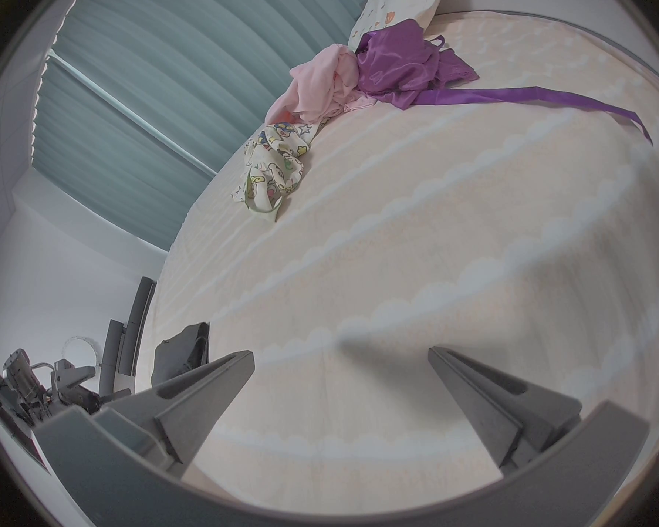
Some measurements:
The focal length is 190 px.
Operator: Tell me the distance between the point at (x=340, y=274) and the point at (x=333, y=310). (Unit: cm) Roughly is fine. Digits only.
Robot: 3
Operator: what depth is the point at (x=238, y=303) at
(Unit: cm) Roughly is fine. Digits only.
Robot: 23
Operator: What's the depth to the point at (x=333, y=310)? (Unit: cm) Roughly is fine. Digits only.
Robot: 14
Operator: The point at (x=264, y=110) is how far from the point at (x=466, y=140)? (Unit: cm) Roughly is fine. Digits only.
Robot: 157
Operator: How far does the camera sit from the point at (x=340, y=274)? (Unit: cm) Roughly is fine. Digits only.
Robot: 15
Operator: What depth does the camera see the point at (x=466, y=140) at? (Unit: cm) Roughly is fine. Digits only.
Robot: 12
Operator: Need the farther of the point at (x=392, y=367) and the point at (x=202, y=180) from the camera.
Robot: point at (x=202, y=180)
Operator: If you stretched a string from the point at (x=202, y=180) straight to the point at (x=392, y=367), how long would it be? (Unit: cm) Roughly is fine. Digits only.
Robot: 206
